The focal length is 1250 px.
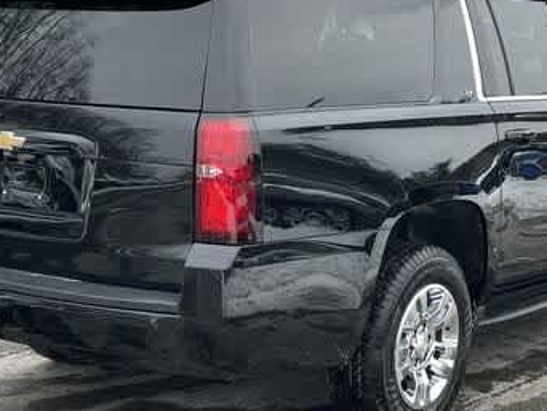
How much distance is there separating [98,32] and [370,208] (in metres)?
1.12

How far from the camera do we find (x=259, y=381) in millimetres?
5551

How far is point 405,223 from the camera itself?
15.7 ft

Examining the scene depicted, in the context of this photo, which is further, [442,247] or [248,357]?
[442,247]

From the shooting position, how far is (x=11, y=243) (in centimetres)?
435

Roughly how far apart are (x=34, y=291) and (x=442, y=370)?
1.66 meters

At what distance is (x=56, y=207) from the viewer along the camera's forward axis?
424 cm

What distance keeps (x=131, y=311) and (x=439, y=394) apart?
144 cm

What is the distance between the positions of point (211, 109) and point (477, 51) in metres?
1.60

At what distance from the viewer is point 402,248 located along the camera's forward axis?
4.76 metres

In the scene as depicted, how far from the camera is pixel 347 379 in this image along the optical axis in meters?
4.61

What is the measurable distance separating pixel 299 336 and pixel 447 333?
94 cm

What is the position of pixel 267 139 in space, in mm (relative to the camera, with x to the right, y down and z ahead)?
(-18, -213, 4064)

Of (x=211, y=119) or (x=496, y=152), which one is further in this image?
(x=496, y=152)

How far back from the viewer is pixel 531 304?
5572 millimetres

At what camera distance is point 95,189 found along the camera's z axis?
4.16 m

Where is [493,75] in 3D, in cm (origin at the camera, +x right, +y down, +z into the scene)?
(92, -54, 523)

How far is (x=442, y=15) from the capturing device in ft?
16.6

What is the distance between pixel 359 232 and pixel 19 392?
190 cm

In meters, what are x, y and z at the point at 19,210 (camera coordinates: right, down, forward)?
(-0.87, 0.02, 4.32)
